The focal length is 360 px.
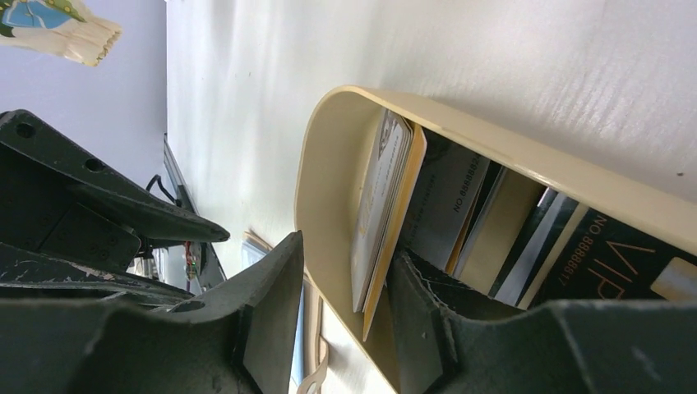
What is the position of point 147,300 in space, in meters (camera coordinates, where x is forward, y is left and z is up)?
(0.180, 0.102, -0.052)

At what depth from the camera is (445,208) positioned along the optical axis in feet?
0.476

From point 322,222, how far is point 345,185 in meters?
0.024

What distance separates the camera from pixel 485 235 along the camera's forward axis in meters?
0.139

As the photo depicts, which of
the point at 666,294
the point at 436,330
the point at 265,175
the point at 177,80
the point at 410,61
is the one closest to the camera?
the point at 436,330

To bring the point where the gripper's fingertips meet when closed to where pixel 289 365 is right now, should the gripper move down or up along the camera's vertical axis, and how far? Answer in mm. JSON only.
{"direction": "down", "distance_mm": 35}

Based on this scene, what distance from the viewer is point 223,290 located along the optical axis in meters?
0.086

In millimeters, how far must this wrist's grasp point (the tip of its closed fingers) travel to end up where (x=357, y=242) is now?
29

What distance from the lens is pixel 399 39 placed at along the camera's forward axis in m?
0.178

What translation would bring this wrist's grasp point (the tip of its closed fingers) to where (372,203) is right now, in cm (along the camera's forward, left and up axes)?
(0.5, -1.3, 1.4)

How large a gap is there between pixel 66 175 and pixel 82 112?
698mm

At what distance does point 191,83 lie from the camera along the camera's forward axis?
55.5 centimetres

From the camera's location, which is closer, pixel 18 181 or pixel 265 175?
pixel 18 181

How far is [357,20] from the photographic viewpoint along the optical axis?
20.4 centimetres

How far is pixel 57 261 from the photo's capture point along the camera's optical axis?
6.64 inches

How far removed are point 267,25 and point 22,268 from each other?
0.247 meters

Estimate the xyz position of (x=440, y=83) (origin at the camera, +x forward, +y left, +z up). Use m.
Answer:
(0.160, -0.042, 0.052)

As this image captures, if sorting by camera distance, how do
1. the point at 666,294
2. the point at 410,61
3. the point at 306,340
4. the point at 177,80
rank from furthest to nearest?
1. the point at 177,80
2. the point at 306,340
3. the point at 410,61
4. the point at 666,294

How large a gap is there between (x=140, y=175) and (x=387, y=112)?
0.880 meters

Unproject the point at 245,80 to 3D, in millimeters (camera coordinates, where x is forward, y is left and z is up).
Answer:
(361, 103, 121)

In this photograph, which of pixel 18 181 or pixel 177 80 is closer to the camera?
pixel 18 181

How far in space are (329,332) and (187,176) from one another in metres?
0.493

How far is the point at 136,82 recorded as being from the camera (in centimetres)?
75.2

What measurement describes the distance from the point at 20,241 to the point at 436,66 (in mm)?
227

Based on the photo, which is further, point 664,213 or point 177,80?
point 177,80

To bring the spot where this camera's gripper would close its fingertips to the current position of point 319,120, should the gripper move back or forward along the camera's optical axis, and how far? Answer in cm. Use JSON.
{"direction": "forward", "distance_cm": 2.0}

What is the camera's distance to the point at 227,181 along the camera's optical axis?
44.6cm
